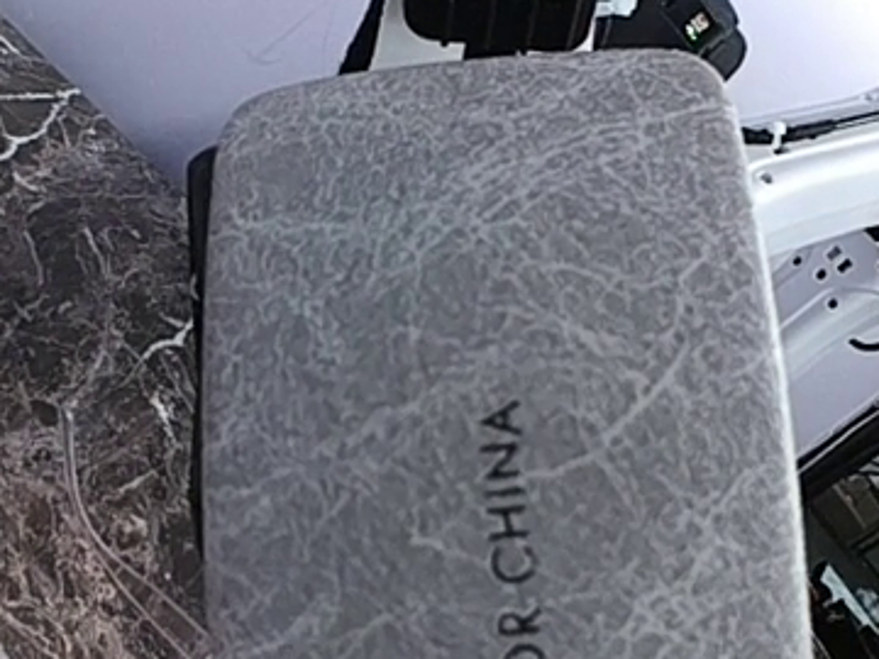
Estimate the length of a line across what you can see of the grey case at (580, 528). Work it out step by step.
Physical span ≈ 6.4 cm
Endpoints: (209, 548), (797, 517)
Span in pixels = sqrt((797 - 209)^2 + (548 - 517)^2) = 589 px
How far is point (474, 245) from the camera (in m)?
0.091
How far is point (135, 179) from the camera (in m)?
0.540
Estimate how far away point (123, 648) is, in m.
0.304
